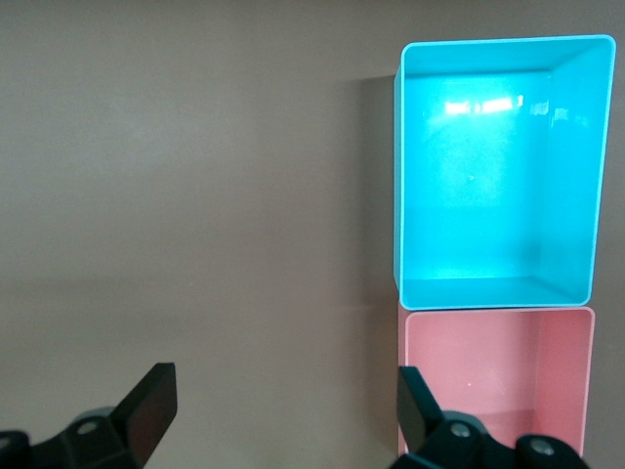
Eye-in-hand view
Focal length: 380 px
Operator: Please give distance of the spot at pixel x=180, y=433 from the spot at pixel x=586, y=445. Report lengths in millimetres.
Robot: 670mm.
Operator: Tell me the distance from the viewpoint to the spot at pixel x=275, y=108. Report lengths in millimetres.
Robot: 539mm.
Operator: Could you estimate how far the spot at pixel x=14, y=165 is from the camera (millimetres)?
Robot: 563mm.
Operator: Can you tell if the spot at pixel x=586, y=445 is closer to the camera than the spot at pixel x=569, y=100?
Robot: No.
